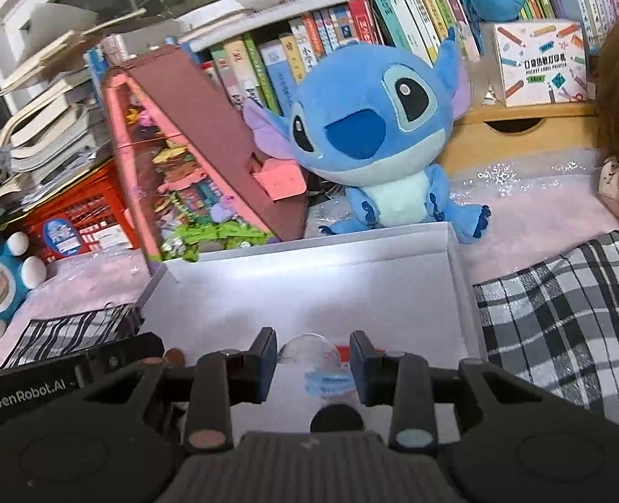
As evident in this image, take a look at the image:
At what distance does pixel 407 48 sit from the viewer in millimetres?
351

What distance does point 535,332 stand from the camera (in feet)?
0.679

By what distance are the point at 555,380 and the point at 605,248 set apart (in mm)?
142

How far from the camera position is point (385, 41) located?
35.4 cm

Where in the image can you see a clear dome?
(309, 352)

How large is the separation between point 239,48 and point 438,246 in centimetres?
30.8

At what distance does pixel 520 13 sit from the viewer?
0.288 metres

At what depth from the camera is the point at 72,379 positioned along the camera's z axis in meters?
0.129

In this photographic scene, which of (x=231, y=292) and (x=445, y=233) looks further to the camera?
(x=231, y=292)

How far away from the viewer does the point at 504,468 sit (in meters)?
0.043

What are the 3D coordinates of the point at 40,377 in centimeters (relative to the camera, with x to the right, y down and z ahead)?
(-12.4, 5.8, 12.1)

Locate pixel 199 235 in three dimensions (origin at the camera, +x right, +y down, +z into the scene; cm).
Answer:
(-11.6, -1.7, 36.5)

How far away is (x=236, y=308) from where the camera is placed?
1.049ft

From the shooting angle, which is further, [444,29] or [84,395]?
[444,29]

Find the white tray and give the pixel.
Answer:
(457, 291)

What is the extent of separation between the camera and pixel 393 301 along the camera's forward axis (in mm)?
276

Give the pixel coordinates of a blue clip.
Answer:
(328, 383)

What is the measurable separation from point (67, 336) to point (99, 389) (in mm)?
396

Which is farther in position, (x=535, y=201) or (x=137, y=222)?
(x=137, y=222)

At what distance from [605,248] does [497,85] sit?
0.701 ft
